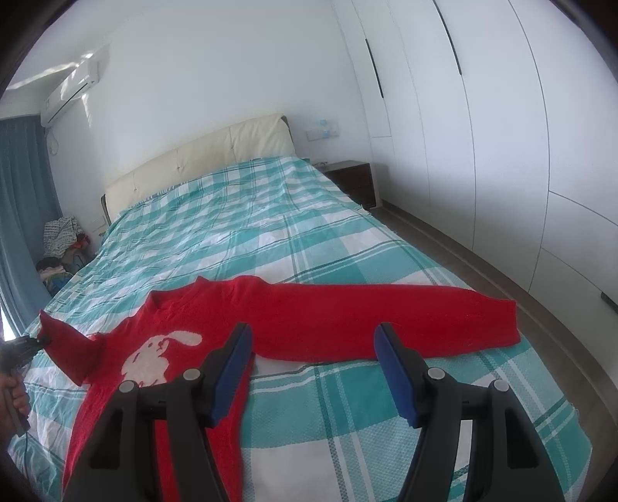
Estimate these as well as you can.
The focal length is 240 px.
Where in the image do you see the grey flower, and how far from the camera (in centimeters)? not found
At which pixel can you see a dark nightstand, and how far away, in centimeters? <351, 178>, 154.4 centimetres
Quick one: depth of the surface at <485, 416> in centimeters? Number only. 5.6
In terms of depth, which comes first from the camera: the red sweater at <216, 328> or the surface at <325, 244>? red sweater at <216, 328>
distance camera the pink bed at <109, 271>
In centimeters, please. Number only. pink bed not found
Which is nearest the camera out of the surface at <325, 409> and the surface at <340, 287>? surface at <325, 409>
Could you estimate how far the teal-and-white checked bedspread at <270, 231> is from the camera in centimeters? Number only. 63.1
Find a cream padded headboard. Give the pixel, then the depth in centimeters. <201, 162>, 144.3 centimetres
